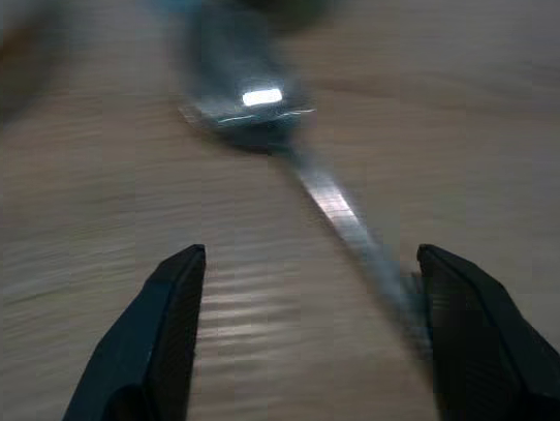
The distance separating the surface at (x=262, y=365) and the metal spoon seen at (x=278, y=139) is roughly 2.6 inches.
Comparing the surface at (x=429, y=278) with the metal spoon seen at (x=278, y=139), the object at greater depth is the metal spoon seen at (x=278, y=139).
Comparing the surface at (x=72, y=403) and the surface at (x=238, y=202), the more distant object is the surface at (x=238, y=202).
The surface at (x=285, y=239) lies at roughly 4.4 inches from the camera.
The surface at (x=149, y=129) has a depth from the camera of 5.1 inches.
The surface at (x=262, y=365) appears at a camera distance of 3.8 inches.
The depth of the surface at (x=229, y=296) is 4.1 inches.
